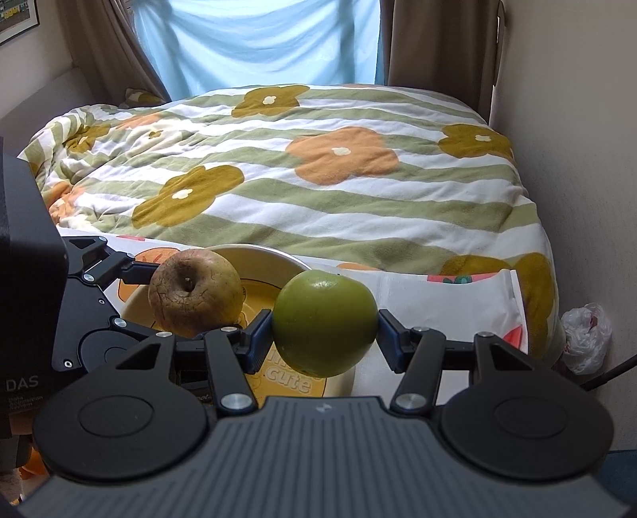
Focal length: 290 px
What depth does the camera see point (377,262) at? Answer: Approximately 500 mm.
Estimate the camera's range to point (513,444). Answer: 37 mm from the camera.
which of point (395,166) and point (324,322) does the camera see from farther away Answer: Point (395,166), it's more distant.
How far does the camera sit from point (204,482)? Answer: About 33 mm.
Can you tell how far point (132,218) is from the camera? Answer: Depth: 646 mm.
What's the camera's distance to point (186,9)? Answer: Roughly 1036 mm.
